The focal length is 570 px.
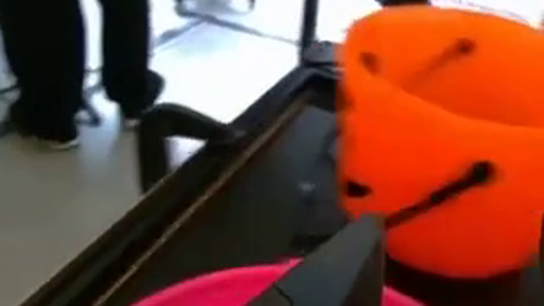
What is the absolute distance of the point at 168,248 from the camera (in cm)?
38.5

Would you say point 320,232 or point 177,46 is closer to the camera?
point 320,232

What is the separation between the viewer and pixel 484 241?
32.0 centimetres

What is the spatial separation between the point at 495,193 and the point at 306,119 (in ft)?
0.819

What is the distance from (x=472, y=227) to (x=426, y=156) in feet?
0.179

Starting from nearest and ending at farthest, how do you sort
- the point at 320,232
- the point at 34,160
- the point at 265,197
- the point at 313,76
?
1. the point at 320,232
2. the point at 265,197
3. the point at 313,76
4. the point at 34,160

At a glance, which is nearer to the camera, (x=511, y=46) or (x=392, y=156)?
(x=392, y=156)

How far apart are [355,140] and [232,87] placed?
2034 millimetres

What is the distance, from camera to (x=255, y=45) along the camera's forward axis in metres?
2.692

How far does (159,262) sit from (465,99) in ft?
0.812

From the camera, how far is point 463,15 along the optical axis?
40.8 centimetres

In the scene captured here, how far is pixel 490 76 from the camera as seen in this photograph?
0.414m

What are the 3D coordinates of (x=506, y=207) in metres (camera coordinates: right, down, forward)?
(0.128, 0.031, 0.298)

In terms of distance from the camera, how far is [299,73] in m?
0.562

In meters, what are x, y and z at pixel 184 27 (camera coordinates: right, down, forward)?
(-0.391, -0.589, 2.801)

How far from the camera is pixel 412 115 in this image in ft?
0.952

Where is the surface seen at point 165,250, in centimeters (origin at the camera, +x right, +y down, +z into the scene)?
(-6.4, 6.1, 38.3)

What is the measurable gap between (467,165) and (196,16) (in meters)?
2.748

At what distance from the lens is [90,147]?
197.9 cm

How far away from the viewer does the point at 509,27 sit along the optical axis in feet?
1.309

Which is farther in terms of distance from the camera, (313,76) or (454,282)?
(313,76)

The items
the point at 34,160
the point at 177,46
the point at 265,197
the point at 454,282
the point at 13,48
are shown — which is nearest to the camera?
the point at 454,282

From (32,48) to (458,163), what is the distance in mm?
1622
